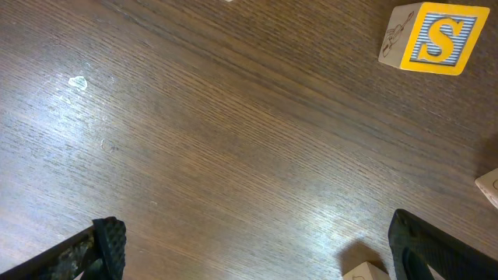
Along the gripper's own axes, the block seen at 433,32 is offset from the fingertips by 87 millimeters to the right, 66 millimeters up and 57 millimeters forward.
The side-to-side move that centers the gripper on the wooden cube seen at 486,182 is 164 millimeters to the right.
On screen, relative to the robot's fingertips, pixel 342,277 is lower.
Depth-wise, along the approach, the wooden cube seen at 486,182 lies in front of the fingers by 72 millimeters.
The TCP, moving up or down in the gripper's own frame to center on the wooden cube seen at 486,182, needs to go 29 millimeters down.
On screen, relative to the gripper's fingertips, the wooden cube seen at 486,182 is higher.
